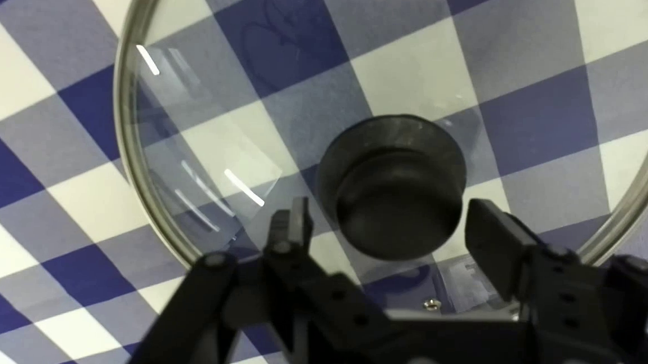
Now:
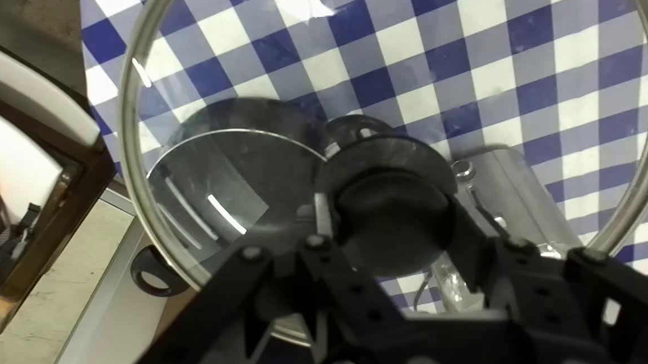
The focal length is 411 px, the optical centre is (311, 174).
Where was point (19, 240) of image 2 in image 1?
out of view
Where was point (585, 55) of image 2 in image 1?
out of view
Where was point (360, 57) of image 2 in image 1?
hidden
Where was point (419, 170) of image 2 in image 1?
moved
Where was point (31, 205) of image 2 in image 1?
out of view
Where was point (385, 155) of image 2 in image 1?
moved
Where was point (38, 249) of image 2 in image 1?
out of view
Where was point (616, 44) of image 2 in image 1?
out of view
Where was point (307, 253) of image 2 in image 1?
on the gripper
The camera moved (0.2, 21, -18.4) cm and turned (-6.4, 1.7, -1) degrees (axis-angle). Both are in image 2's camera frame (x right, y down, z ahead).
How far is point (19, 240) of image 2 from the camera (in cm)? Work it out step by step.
In image 1: out of view, so can't triangulate
Estimated depth ≈ 83.3 cm
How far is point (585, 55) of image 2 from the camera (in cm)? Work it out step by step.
In image 1: out of view, so can't triangulate
Estimated depth ≈ 44.8 cm
